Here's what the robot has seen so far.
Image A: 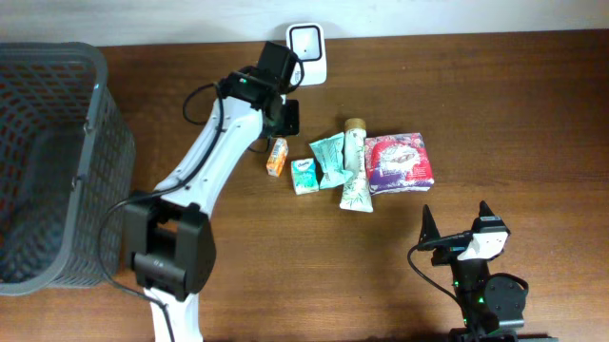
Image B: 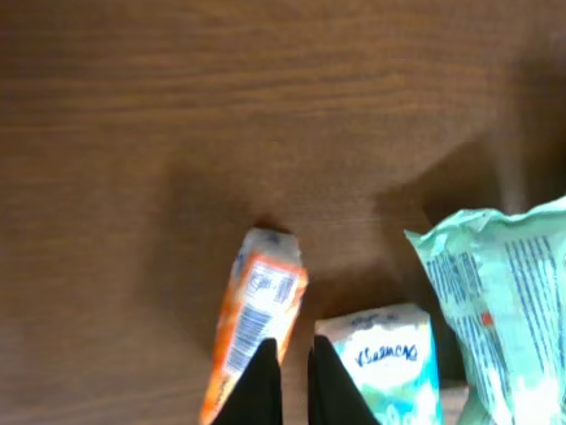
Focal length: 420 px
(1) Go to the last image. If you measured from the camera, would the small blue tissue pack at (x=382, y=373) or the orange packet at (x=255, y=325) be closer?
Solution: The orange packet
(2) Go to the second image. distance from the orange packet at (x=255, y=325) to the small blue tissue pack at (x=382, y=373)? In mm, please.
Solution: 72 mm
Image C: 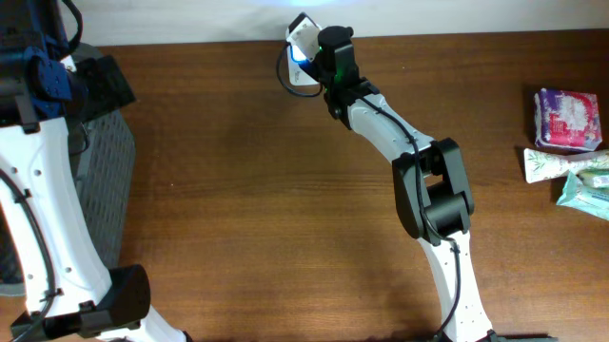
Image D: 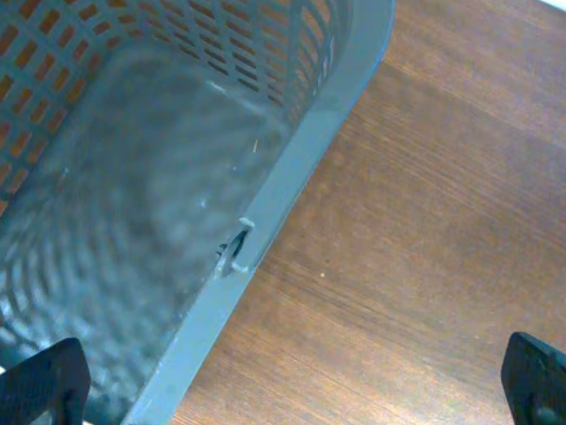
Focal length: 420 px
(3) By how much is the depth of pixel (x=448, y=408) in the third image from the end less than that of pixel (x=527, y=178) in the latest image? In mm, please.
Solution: 220 mm
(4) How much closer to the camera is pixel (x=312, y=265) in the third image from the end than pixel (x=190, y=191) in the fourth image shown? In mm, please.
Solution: 228 mm
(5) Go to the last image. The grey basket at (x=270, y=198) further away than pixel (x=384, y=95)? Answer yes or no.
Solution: No
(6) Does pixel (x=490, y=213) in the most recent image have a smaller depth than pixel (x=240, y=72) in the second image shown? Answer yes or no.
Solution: No
